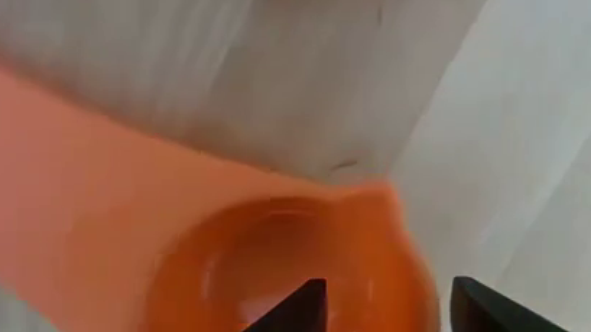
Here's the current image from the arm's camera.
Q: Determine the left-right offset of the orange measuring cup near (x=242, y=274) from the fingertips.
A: left 35 mm
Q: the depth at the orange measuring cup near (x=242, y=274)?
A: about 115 mm
